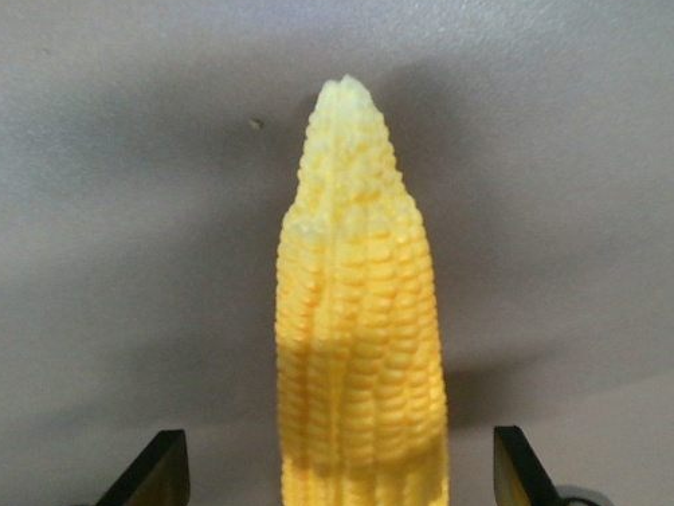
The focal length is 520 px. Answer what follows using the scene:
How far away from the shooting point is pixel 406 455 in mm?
134

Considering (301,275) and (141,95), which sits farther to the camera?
(141,95)

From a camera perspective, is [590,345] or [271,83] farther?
[590,345]

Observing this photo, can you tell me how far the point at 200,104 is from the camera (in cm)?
14.9

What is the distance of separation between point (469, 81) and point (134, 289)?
120 millimetres

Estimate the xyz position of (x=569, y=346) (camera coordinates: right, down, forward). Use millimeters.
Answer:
(77, 31, 166)

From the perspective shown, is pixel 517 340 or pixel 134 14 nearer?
pixel 134 14

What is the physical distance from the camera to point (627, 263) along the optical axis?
0.511ft

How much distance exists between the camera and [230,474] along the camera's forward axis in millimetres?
192

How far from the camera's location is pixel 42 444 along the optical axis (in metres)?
0.192

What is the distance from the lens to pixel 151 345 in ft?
0.577

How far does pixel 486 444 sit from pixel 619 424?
0.047m

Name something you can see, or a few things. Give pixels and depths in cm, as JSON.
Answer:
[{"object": "corn", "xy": [353, 324], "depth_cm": 12.3}]

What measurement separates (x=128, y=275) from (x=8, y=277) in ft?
0.125

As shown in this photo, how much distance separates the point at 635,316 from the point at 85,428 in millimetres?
191

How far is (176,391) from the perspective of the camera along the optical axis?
182 millimetres

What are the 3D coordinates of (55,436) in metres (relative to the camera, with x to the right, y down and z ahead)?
(-0.099, 0.065, 0.191)

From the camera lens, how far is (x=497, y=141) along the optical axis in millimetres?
146
